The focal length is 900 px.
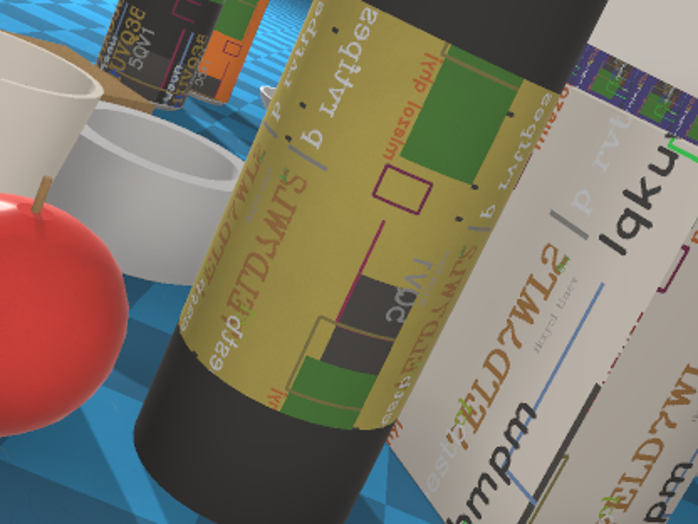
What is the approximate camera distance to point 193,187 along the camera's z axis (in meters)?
0.39

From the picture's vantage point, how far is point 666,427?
0.961 feet

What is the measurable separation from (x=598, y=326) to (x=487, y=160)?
0.07 metres

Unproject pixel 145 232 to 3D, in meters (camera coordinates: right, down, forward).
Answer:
(-0.087, -0.013, 0.392)

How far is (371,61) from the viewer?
22.7 centimetres

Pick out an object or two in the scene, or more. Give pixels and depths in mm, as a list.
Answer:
- can (161, 26): 681 mm
- box (603, 345): 272 mm

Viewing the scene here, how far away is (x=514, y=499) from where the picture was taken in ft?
0.95

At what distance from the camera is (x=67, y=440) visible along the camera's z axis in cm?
27.1

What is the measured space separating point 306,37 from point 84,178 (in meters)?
0.17

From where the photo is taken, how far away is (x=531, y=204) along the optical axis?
1.026 ft

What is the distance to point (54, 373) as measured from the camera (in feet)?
0.77

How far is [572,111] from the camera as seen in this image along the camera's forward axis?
30.5 cm

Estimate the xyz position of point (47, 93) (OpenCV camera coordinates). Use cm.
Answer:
(-10.0, -5.6, 30.6)
